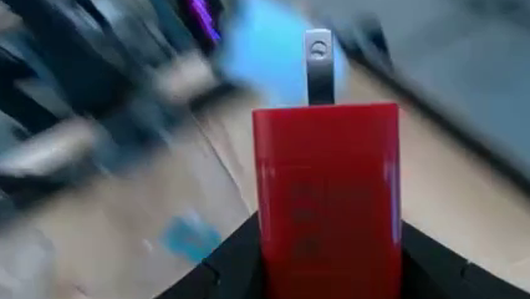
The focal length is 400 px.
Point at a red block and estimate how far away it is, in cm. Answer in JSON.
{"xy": [327, 232], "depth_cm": 7.5}
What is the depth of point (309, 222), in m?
0.07
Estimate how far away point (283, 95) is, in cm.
51.9
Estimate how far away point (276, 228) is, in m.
0.08
